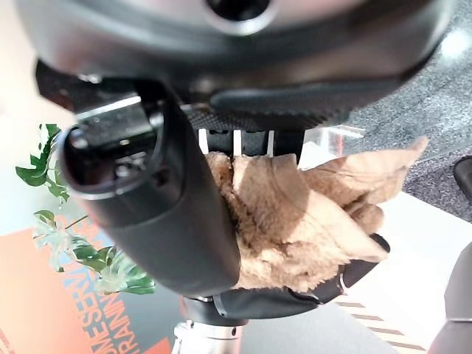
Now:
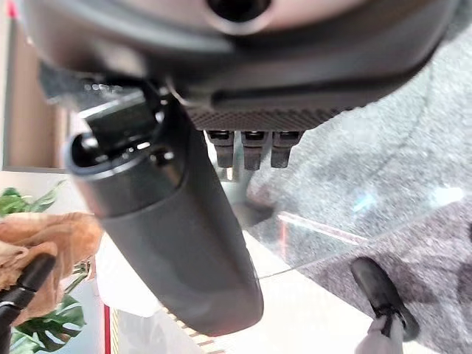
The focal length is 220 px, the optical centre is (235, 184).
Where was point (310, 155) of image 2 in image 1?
hidden
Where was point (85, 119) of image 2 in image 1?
moved
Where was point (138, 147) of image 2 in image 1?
moved
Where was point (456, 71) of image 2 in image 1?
out of view
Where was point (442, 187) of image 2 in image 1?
out of view
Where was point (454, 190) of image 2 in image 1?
out of view
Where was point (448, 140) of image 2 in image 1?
out of view
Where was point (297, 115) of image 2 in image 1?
on the gripper
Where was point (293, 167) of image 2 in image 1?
hidden
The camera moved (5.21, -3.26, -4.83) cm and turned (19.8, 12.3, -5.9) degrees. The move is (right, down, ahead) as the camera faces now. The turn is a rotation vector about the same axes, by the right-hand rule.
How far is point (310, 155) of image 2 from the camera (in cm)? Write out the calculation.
Same point in image 1: hidden, so can't triangulate
Depth ≈ 68.6 cm
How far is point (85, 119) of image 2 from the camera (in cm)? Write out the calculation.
Same point in image 1: it moved, so can't triangulate
Depth ≈ 5.7 cm
